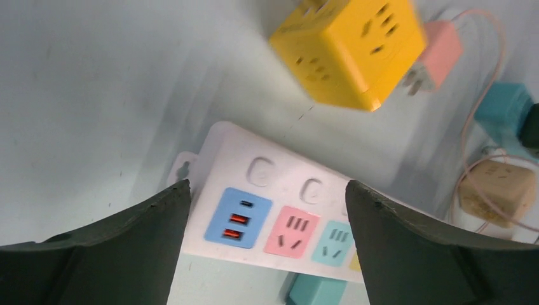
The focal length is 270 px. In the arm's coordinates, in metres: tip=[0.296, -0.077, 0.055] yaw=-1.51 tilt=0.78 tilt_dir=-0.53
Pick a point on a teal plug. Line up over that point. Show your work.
Teal plug: pixel (315, 290)
Spot straight below the gripper: (257, 180)
Offset right in the picture ≈ 0.057 m
Offset up in the picture ≈ -0.111 m
Picture right, in the arm's axes = (cos(yaw), sin(yaw)) = (cos(-1.51), sin(-1.51)) = (0.061, -0.998)
Picture up, in the arm's axes = (-sin(yaw), cos(yaw)) = (0.998, 0.061)
Move = offset right × picture right + offset up × picture up = 0.057 × (0.061, -0.998) + (-0.111) × (0.998, 0.061) = (-0.107, -0.064) m
Target = tip + move = (0.296, -0.077) + (-0.107, -0.064) = (0.189, -0.141) m
Distance to move = √((-0.107)² + (-0.064)²) = 0.125 m
Lined up already (within 0.02 m)? 0.125 ≥ 0.02, so no
